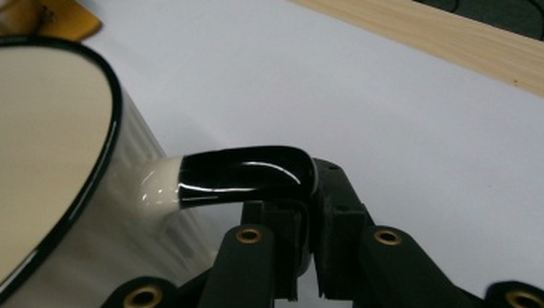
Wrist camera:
Q: Pick the farther one: the surface at (527, 131) or the surface at (171, 62).
A: The surface at (171, 62)
Q: Depth check: which is nearer the camera, the surface at (297, 134) or the surface at (382, 53)?
A: The surface at (297, 134)
Q: depth from camera for the surface at (488, 258)
A: About 0.133 m
Q: Length of the straight line joining the surface at (425, 112) and the surface at (382, 53)?
A: About 0.057 m
Q: what's the real distance the surface at (170, 106) to the surface at (488, 258)
A: About 0.188 m
Q: Tell me how far into the scene the surface at (170, 106) sits, measured from the camera.
A: About 0.208 m
